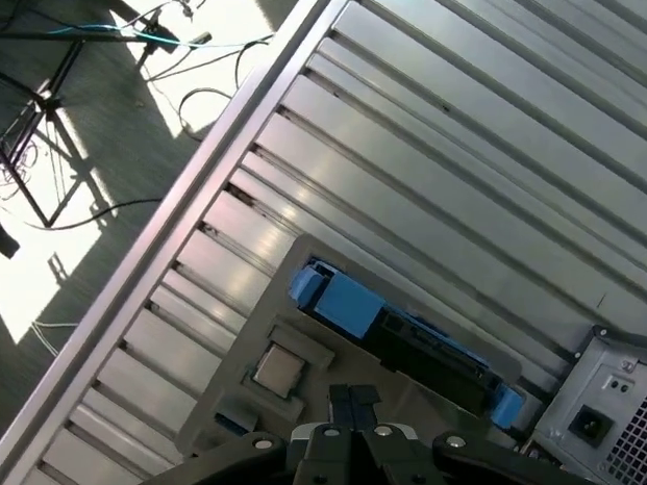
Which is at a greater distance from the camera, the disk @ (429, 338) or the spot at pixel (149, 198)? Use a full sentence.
Between the disk @ (429, 338) and the spot at pixel (149, 198), the more distant from the lens is the spot at pixel (149, 198).
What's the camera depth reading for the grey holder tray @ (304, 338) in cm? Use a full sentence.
The grey holder tray @ (304, 338) has a depth from the camera of 32.7 cm.
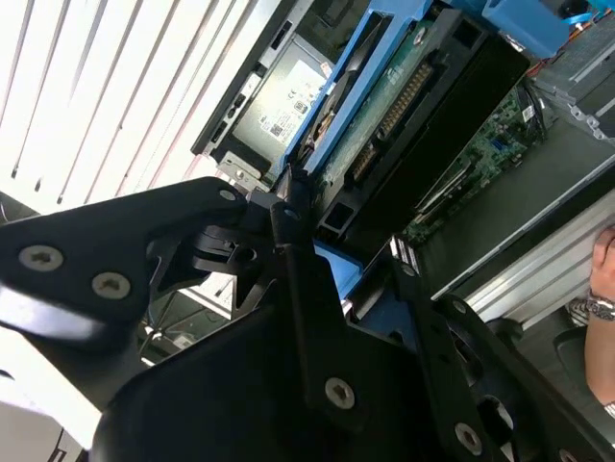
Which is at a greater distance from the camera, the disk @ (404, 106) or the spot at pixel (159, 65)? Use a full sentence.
Between the disk @ (404, 106) and the spot at pixel (159, 65), the more distant from the lens is the spot at pixel (159, 65).
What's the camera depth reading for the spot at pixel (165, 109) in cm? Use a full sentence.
The spot at pixel (165, 109) has a depth from the camera of 55.5 cm.
